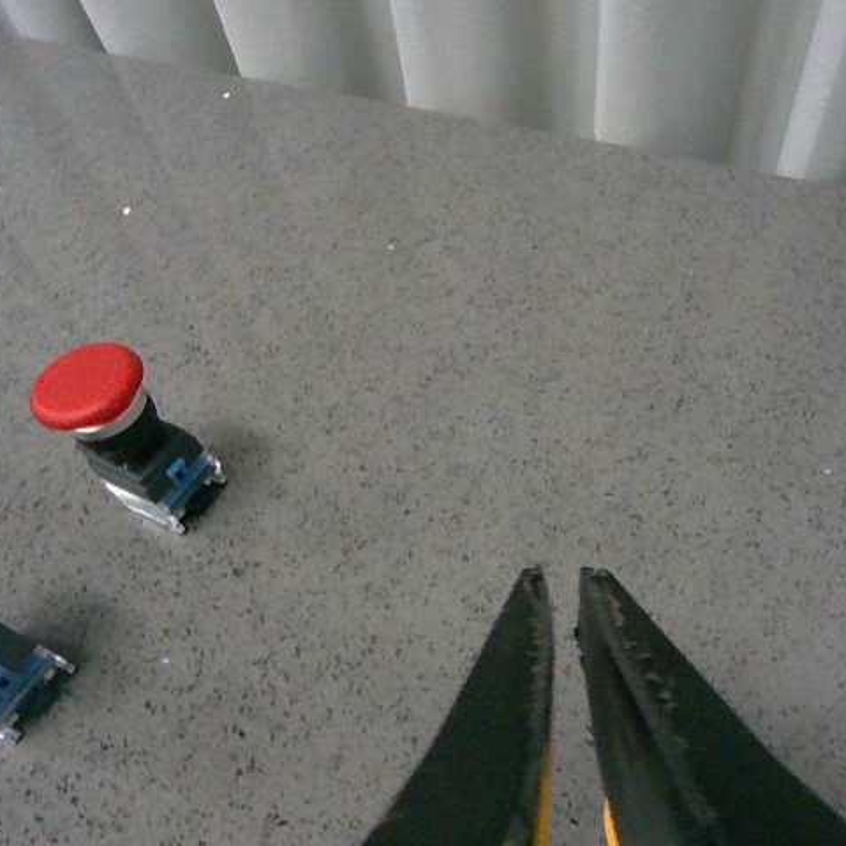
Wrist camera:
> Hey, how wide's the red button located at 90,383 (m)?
0.038 m wide.
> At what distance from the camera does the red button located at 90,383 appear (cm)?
Looks like 24.4 cm.
